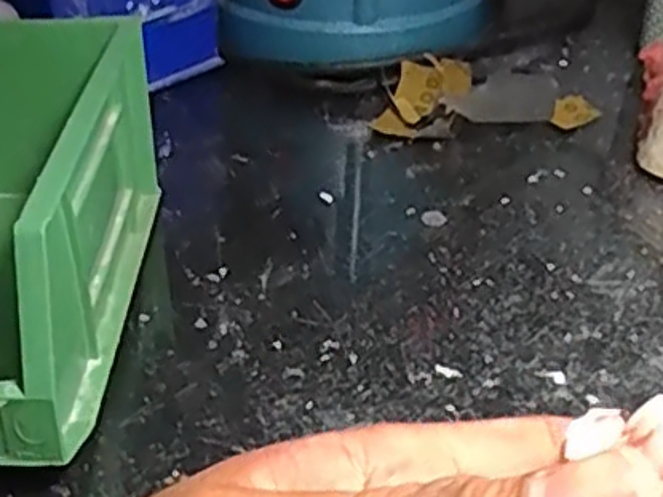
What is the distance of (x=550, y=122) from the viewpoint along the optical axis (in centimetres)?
46.0

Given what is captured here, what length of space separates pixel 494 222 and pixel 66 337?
19.2 centimetres

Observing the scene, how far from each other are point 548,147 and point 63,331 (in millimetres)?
256

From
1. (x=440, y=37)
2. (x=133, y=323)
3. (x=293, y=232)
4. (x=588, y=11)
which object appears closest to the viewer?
(x=133, y=323)

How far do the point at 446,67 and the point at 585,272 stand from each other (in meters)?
0.142

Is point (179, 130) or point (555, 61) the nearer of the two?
point (179, 130)

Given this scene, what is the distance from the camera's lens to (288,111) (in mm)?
474

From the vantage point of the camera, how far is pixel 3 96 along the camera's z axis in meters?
0.364

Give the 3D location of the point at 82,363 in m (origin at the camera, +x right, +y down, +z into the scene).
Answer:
(-0.086, 0.039, 0.309)

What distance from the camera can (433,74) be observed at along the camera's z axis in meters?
0.468

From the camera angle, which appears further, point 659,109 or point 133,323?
point 659,109

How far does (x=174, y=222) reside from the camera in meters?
0.394

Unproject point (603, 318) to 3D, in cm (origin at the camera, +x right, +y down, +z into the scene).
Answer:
(10.0, 2.6, 34.9)

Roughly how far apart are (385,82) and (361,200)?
10.0 cm

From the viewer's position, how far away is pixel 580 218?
0.403 meters

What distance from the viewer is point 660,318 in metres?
0.349

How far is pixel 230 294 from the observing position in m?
0.357

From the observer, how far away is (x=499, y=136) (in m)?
0.457

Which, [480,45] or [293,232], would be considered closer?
[293,232]

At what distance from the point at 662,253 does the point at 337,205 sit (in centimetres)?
13.5

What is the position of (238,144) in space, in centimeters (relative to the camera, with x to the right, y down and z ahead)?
(-4.6, -5.2, 45.4)

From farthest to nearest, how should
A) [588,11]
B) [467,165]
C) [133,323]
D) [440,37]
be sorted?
[588,11] → [440,37] → [467,165] → [133,323]

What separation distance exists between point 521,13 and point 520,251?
0.346 m
